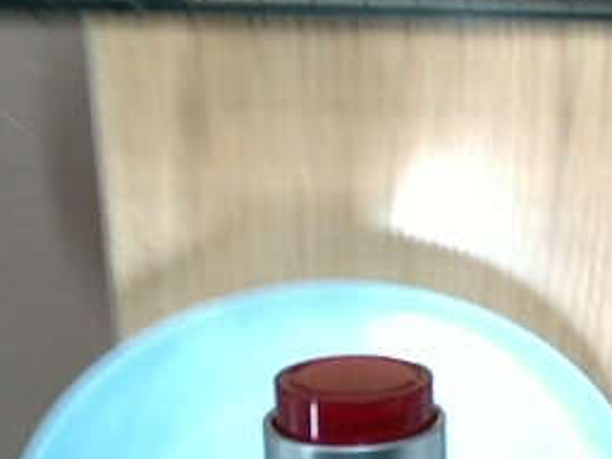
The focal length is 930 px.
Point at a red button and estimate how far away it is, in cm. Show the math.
Pixel: (333, 398)
Edges: (278, 400), (433, 400)
Apparent span = 433 - 278 = 155 px
Physical span ~ 2.2 cm
Distance from the camera = focal length * physical span / apparent span = 930 * 2.2 / 155 = 13.2 cm
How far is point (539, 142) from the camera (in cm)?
24.2
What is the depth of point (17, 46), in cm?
36.7
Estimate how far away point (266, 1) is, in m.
0.206
